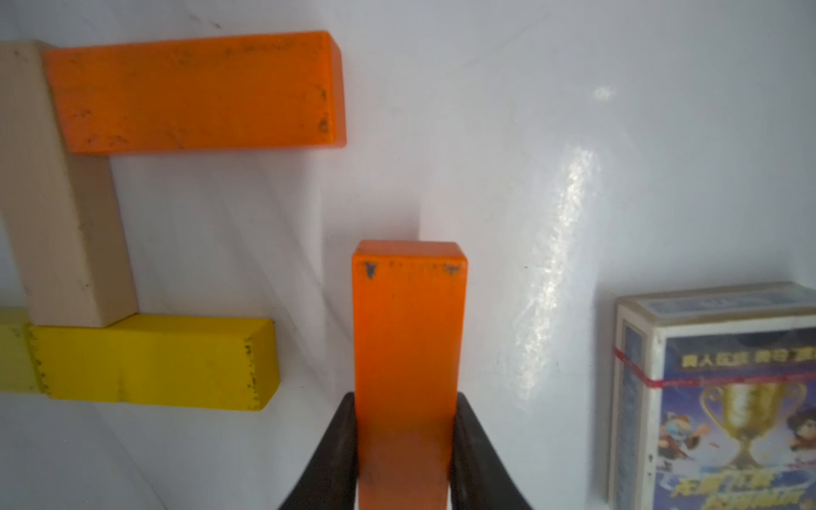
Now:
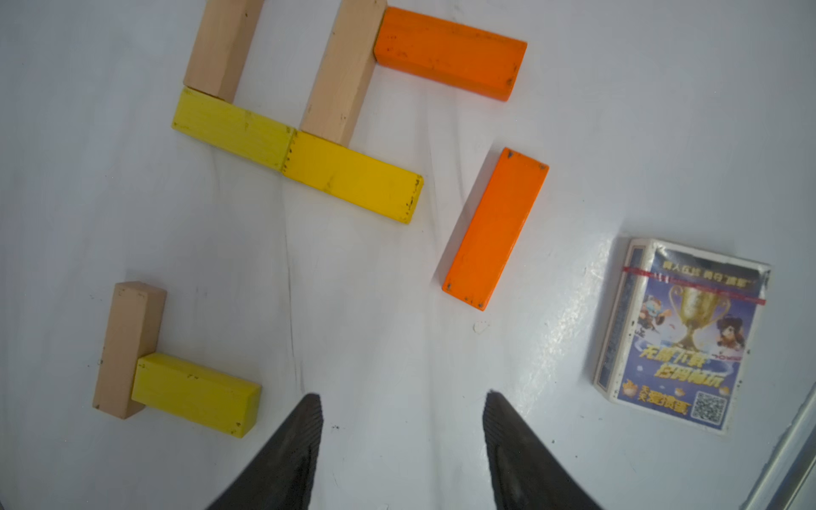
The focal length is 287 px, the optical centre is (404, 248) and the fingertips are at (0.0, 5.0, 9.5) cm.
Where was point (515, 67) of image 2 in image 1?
[323, 93]
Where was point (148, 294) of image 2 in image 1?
out of view
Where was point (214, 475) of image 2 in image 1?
out of view
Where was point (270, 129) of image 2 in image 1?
out of view
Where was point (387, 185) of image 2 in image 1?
[206, 365]
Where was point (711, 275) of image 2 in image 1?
[768, 356]
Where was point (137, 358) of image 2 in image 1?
out of view
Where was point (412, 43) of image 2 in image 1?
[124, 113]
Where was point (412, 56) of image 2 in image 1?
[136, 138]
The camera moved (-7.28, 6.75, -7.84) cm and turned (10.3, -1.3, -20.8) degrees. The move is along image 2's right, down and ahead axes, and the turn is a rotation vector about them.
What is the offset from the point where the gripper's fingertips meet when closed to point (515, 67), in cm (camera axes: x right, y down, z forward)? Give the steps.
Match in image 1: (323, 93)
Lens distortion: small
Corrected for the turn = (323, 93) rotated by (-10.3, 1.3, 20.8) degrees = (382, 138)
Parallax in x = 382 − 515 = -133 px
Pixels from centre = 382 − 404 = -22 px
Depth = (focal length × move right − pixels from centre × move ahead) / parallax = (287 × (-7.28) − (-22) × (-7.84)) / (-133) = (-2089.36 − 172.48) / (-133) = -2261.84 / (-133) = 17.0 cm
Right of the camera ≈ 6.6 cm
Down from the camera ≈ -10.1 cm
From the fingertips = (right, down, depth) − fingertips = (6.6, -10.1, 17.0) − (0.0, 5.0, 9.5) = (6.6, -15.1, 7.5) cm
Between the fingers? no
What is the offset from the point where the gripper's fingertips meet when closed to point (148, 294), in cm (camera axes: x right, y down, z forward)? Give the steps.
Match in image 1: out of view, so can't triangulate
Depth ≈ 20.3 cm
Right of the camera ≈ -18.2 cm
Down from the camera ≈ 3.1 cm
From the fingertips = (right, down, depth) − fingertips = (-18.2, 3.1, 20.3) − (0.0, 5.0, 9.5) = (-18.2, -1.9, 10.8) cm
Between the fingers? no
